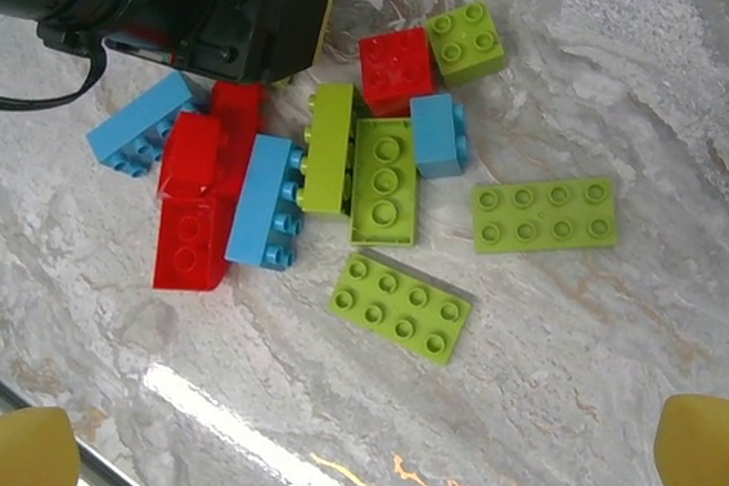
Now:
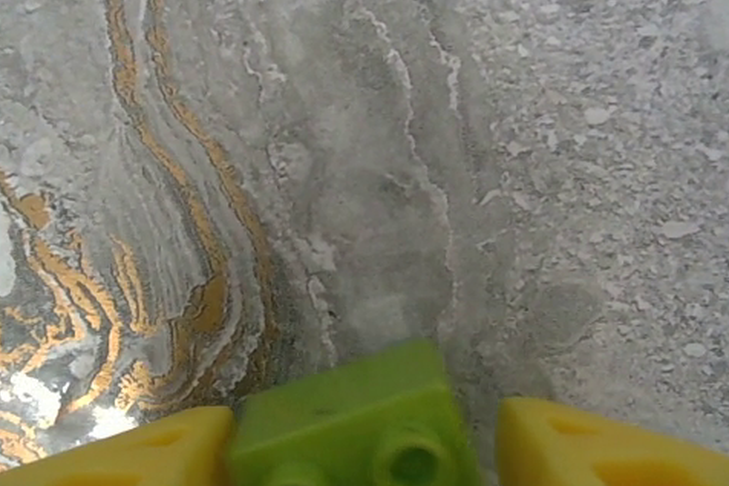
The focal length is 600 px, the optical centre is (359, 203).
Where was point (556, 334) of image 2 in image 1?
[548, 12]
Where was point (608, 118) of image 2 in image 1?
out of view
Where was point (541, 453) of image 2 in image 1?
on the gripper
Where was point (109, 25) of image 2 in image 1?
out of view
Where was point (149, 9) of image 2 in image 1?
out of view
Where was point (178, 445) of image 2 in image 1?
on the gripper
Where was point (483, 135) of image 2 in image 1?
out of view
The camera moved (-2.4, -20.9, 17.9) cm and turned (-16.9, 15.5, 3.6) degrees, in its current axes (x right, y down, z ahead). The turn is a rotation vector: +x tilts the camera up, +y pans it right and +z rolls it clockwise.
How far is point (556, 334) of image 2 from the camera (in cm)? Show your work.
In image 1: (548, 12)
Lens distortion: small
With the camera's turn undone = (548, 12) rotated by (16.9, -15.5, -3.6) degrees = (375, -203)
Parallax in y = -203 - 334 = -537 px
Pixels from centre = -203 - 203 = -406 px
Depth = (focal length * move down - pixels from centre * move ahead) / parallax = (600 * (-20.9) - (-406) * 17.9) / (-537) = (-12540 - (-7267.4)) / (-537) = -5272.6 / (-537) = 9.8 cm
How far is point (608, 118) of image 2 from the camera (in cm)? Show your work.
In image 1: out of view, so can't triangulate
Depth ~ 9.4 cm
